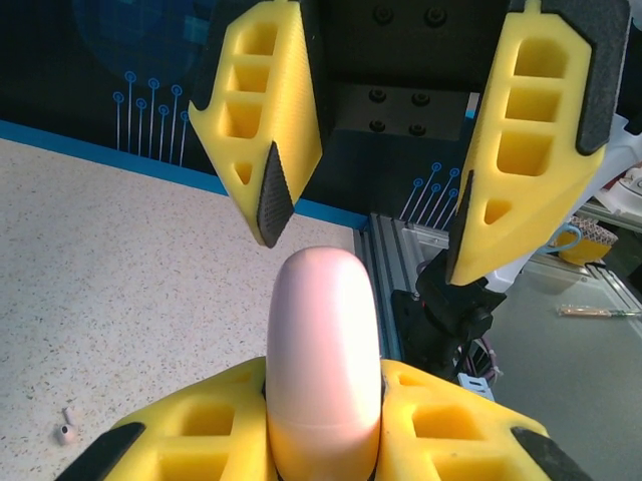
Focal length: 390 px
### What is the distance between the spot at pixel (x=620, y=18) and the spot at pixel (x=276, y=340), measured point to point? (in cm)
10

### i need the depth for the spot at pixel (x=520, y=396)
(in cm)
51

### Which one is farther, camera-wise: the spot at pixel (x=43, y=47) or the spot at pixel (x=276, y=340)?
spot at pixel (x=43, y=47)

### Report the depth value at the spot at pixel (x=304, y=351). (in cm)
6

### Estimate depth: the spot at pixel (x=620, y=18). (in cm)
9

